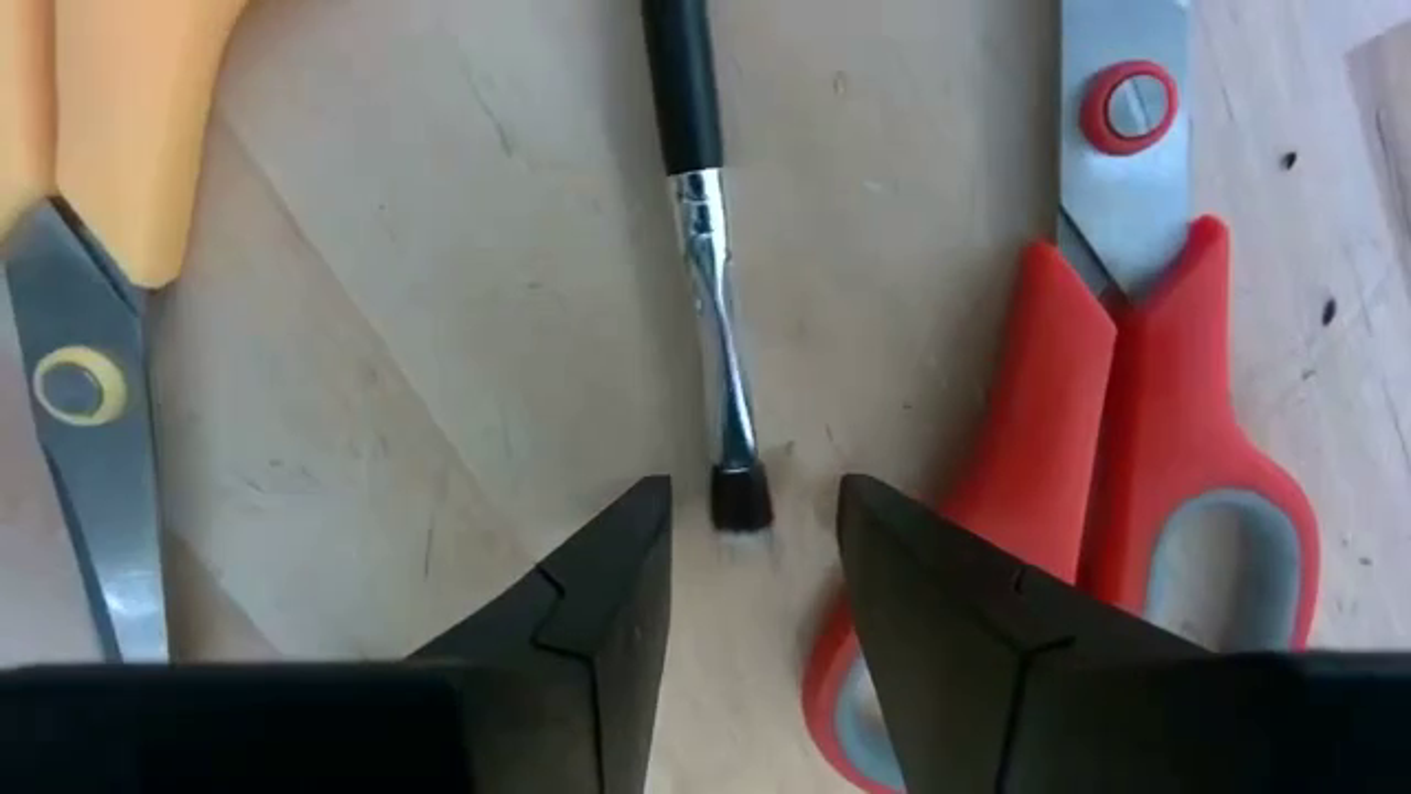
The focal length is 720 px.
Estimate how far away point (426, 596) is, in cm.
11.2
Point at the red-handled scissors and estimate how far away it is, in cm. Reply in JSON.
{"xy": [1114, 448], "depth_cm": 9.8}
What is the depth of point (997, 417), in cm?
9.9
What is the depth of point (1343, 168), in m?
0.09
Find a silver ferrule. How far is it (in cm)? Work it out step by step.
Position in the image: (697, 186)
Opposite edges: (695, 173), (734, 470)
Size in the image = √((734 − 695)² + (470 − 173)²) = 300 px
Real size ≈ 4.2 cm
Depth = focal length × real size / size in the image = 720 × 4.2 / 300 = 10.1 cm
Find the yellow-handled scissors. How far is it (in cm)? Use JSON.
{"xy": [111, 62], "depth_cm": 8.3}
